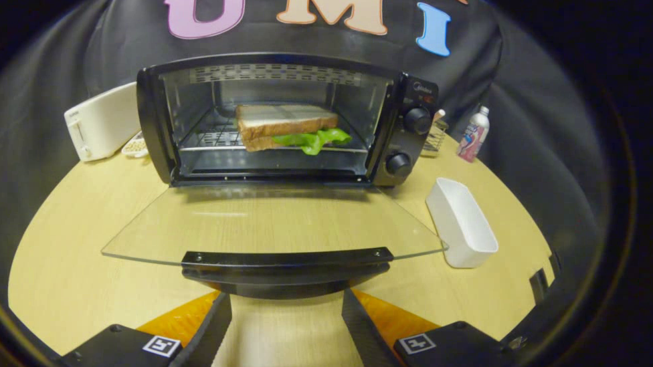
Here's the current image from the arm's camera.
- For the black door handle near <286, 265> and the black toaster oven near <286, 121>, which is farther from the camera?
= black toaster oven
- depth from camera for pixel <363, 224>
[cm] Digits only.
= 26.6
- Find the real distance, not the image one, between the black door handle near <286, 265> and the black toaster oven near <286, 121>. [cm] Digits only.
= 17.7
